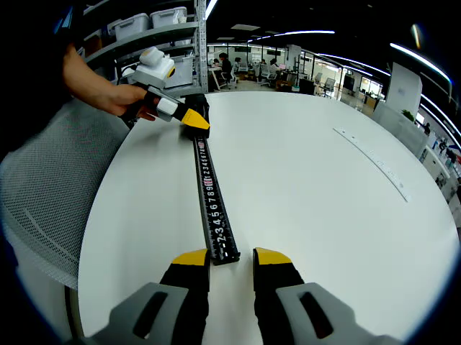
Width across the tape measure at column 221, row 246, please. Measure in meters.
~0.025 meters

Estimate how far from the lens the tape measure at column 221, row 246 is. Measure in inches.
~5.0 inches

